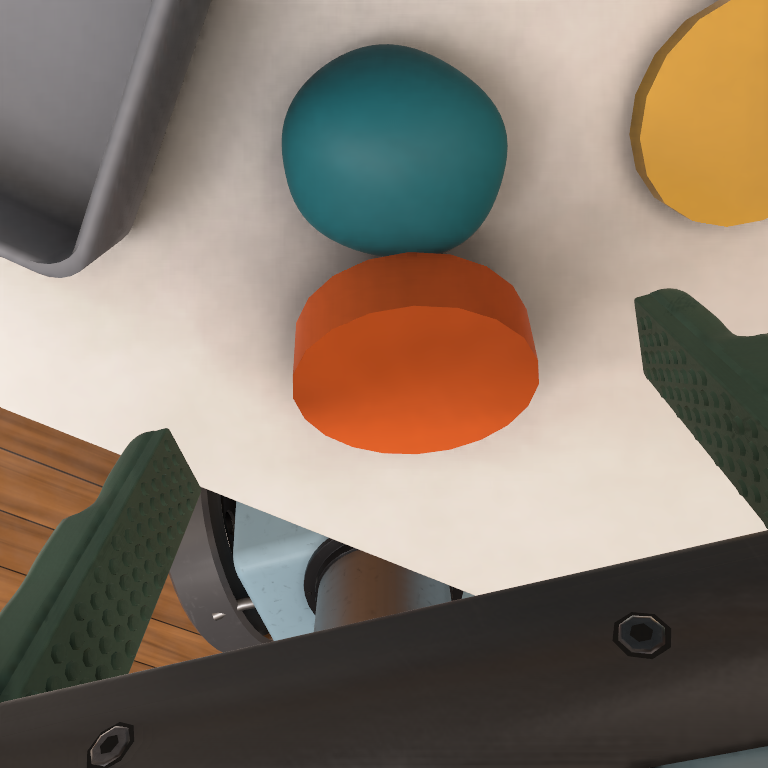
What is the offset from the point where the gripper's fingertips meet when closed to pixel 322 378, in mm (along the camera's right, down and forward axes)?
(-20, -5, 15)

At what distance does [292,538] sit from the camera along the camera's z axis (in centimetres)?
78.6

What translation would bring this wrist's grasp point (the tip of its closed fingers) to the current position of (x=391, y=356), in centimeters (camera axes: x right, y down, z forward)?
(-0.2, -1.1, 0.9)

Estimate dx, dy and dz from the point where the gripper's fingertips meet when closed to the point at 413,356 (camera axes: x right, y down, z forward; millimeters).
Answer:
(3, -11, 9)

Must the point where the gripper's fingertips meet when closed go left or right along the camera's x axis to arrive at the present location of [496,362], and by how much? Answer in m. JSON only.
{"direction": "right", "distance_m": 0.025}

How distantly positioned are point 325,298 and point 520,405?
0.205ft

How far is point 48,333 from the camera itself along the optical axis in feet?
0.65

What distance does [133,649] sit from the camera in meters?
0.12

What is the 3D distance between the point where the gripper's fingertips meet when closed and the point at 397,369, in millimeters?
15

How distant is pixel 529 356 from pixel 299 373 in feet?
0.19

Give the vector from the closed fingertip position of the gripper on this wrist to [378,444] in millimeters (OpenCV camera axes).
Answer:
(-6, 14, 42)

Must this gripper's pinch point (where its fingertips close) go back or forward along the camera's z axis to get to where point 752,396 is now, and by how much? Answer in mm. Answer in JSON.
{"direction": "back", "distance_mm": 53}

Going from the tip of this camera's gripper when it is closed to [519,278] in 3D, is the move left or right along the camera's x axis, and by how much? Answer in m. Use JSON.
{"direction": "right", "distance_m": 0.036}

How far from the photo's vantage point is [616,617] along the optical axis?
5.8cm

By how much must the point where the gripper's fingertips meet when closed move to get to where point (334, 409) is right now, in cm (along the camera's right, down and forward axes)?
(-1.8, 0.3, 2.6)

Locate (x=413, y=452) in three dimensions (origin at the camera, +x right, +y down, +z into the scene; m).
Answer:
(0.009, 0.021, 0.199)

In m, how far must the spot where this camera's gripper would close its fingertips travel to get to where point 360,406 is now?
0.03

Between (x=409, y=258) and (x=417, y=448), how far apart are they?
0.07m

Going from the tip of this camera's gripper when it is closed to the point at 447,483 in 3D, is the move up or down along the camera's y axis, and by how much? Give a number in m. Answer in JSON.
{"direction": "down", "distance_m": 0.031}

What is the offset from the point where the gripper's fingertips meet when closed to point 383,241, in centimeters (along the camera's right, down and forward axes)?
(-0.4, -3.8, 0.2)
